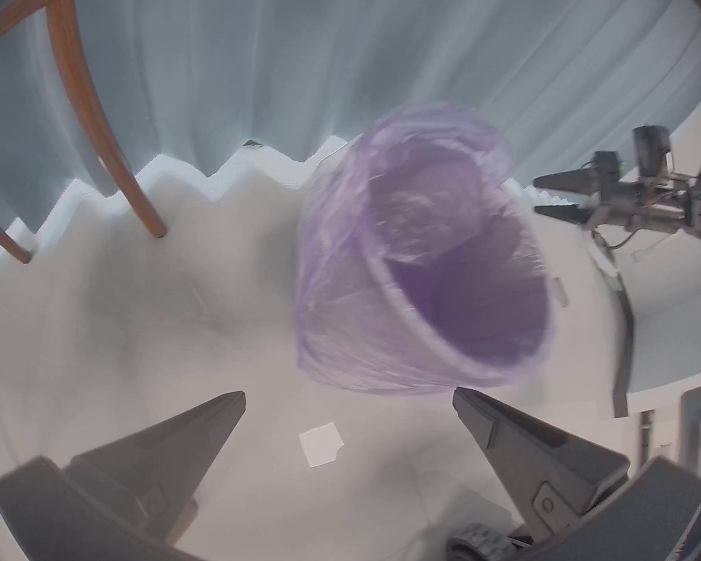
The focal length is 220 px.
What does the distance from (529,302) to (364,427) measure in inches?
12.00

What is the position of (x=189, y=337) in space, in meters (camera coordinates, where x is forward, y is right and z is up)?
(0.279, -0.239, -0.084)

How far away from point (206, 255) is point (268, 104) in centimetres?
30.2

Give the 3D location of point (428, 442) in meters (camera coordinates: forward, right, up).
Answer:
(0.339, 0.144, -0.296)

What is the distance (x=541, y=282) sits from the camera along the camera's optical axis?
20.1 cm

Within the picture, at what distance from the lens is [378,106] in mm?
409

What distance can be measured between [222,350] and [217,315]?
0.177ft

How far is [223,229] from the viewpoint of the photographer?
0.36 m

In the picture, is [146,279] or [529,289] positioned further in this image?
[146,279]

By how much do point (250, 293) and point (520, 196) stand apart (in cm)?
114.7

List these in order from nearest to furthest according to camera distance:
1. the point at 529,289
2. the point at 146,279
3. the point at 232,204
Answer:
1. the point at 529,289
2. the point at 146,279
3. the point at 232,204

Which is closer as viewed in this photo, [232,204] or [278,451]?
[278,451]

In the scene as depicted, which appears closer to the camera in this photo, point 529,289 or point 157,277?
point 529,289

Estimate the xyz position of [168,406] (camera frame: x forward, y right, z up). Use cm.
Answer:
(23.7, -26.3, -18.3)

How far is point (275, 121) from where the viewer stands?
363mm

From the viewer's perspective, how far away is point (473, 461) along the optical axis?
0.34 metres

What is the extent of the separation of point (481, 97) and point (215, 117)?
61.8 cm

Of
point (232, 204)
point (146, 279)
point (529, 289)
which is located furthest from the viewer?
point (232, 204)

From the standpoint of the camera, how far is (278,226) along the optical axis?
397 mm

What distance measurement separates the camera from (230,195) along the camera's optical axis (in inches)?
15.27

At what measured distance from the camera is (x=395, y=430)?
1.107 feet

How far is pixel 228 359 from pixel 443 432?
0.40 metres

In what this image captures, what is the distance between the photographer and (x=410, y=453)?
12.73 inches
